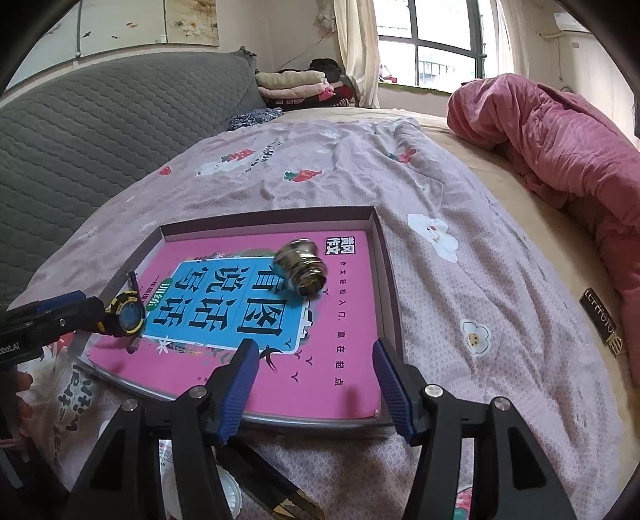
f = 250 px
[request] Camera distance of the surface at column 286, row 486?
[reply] 4 in
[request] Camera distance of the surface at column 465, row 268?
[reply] 9 in
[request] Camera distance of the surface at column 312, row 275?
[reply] 8 in
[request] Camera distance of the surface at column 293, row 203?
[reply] 14 in
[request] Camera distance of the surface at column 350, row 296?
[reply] 8 in
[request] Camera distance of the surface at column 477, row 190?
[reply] 15 in
